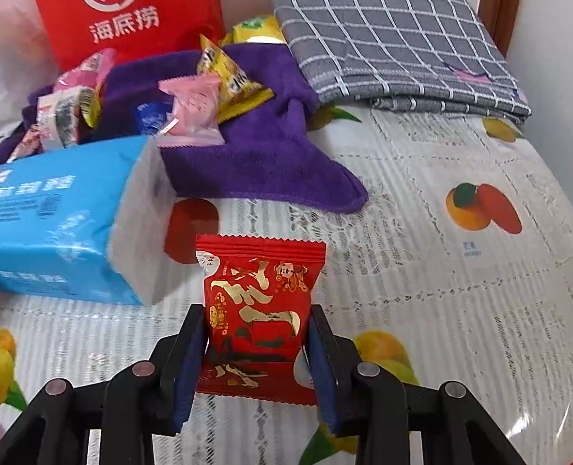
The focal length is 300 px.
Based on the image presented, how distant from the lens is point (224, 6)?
34.4 centimetres

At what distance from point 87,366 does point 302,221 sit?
16.0 centimetres

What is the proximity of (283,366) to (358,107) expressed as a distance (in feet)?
0.821

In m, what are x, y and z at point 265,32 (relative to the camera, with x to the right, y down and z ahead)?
(-0.019, -0.245, 0.305)

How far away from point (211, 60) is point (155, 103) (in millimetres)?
65

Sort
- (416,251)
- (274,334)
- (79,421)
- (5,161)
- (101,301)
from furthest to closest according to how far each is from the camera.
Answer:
(5,161) > (416,251) > (101,301) > (274,334) > (79,421)

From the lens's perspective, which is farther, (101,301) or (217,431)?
(101,301)

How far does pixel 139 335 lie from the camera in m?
0.144

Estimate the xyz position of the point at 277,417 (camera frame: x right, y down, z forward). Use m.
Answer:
(-0.002, 0.088, 0.122)

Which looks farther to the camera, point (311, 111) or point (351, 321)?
point (311, 111)

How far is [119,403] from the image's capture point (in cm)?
5.7

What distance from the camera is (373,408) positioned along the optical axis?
0.063 meters

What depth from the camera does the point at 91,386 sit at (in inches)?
2.56

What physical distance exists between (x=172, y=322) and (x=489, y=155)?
312 millimetres

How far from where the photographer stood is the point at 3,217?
118 mm

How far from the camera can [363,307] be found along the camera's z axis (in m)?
0.157

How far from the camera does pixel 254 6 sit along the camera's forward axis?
0.351 metres

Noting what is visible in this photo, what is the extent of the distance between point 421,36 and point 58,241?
1.467 ft

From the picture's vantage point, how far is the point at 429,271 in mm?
170

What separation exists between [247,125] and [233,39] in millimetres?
168

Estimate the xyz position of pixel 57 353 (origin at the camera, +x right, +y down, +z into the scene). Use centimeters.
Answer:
(-13.7, 7.4, 13.0)

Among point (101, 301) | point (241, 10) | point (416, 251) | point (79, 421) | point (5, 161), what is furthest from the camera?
point (241, 10)
